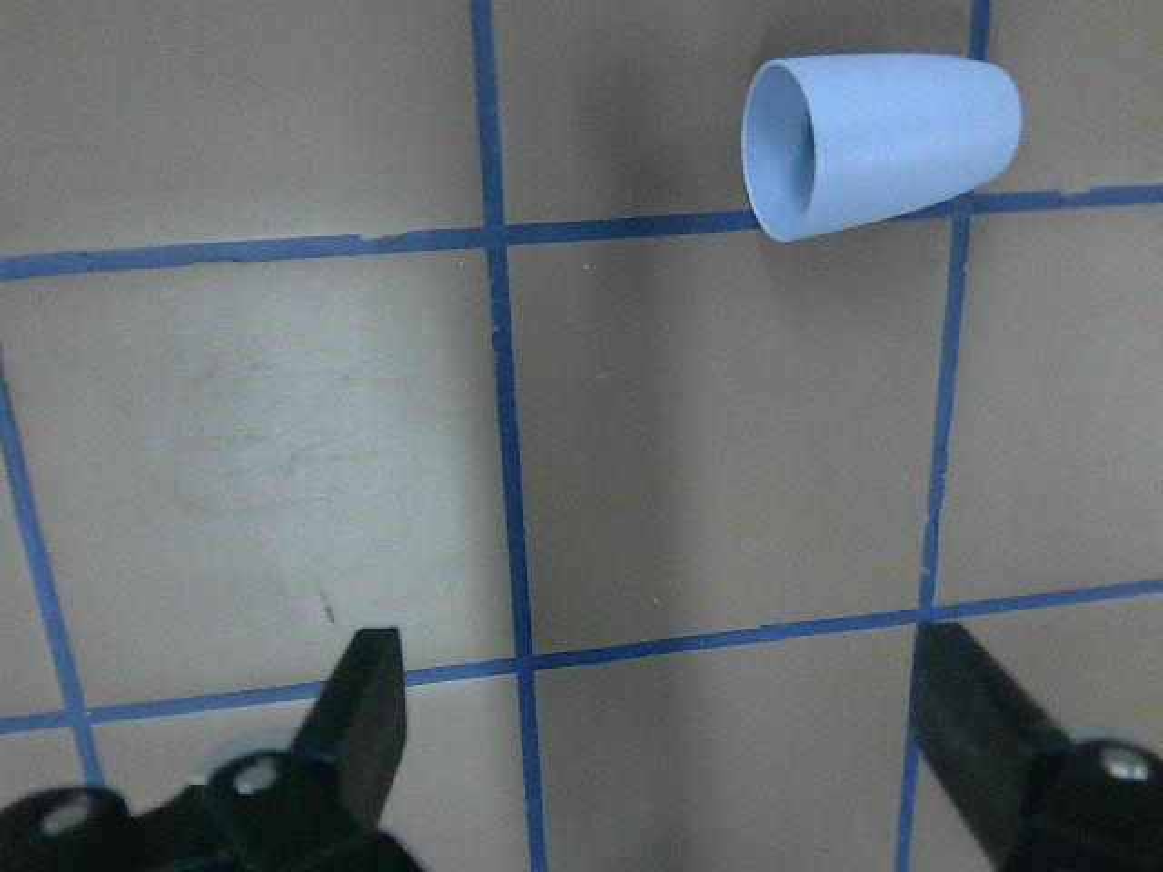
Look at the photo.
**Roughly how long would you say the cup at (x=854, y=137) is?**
Maybe 12.0 centimeters.

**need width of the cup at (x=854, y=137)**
Roughly 6.8 centimeters.

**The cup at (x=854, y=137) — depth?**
34.8 centimeters from the camera.

